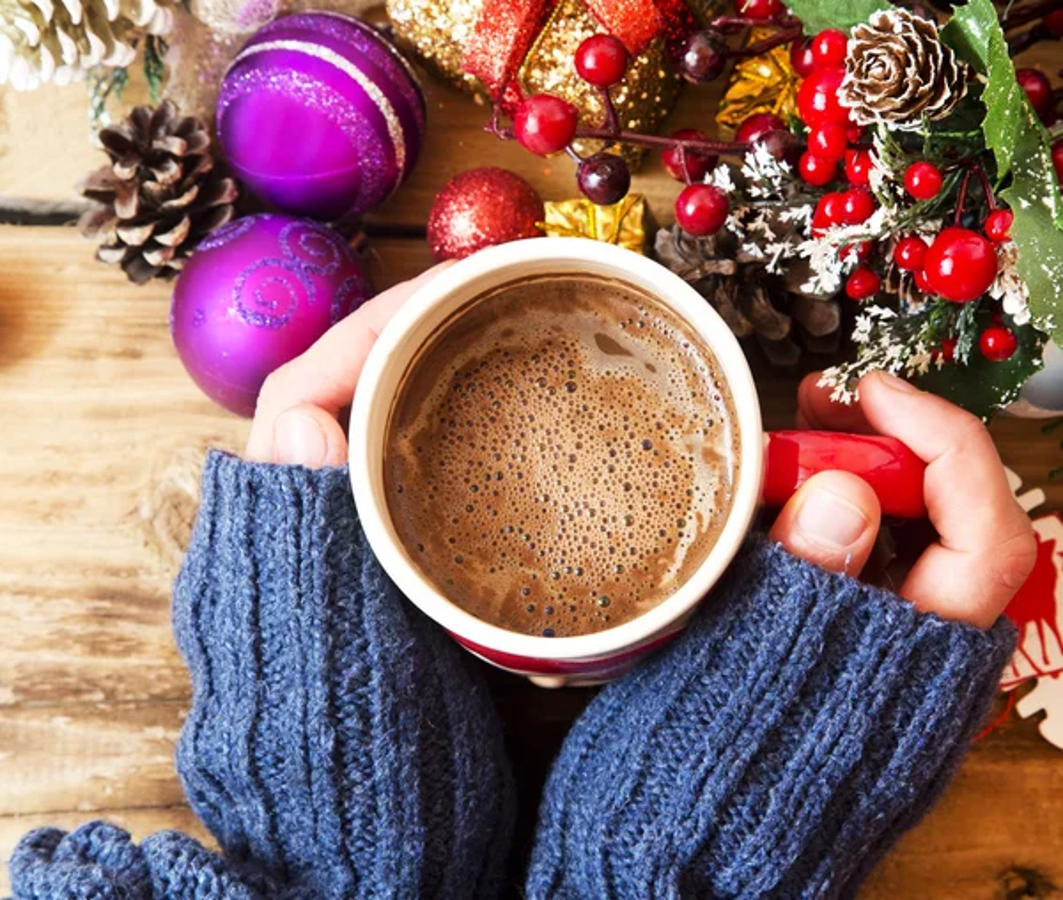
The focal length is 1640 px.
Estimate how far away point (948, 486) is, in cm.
39.2
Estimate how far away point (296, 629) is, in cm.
39.2
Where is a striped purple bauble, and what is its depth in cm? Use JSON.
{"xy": [321, 116], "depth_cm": 41.5}
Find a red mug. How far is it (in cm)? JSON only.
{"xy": [750, 493], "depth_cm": 35.4}
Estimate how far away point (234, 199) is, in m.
0.441
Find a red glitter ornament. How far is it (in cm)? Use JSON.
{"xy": [482, 213], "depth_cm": 42.3}
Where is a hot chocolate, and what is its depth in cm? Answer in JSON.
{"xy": [562, 454], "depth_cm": 38.8}
